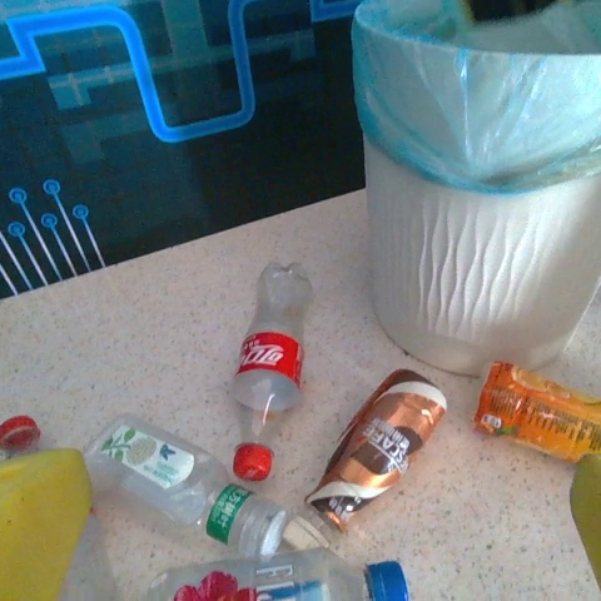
Query: Turned a quarter turn clockwise, would the red label at column 268, row 358 sit above the blue cap at column 388, row 582 in the picture?
Result: Yes.
Query: If a vertical crop line were drawn between the blue cap at column 388, row 582 and the red label at column 268, row 358, which side, right or left, should you keep to retain the blue cap at column 388, row 582?
Result: Right.
Query: With y measured upward from the image's bottom edge, is the y of the blue cap at column 388, row 582 greater than the y of the red label at column 268, row 358?
Result: No.
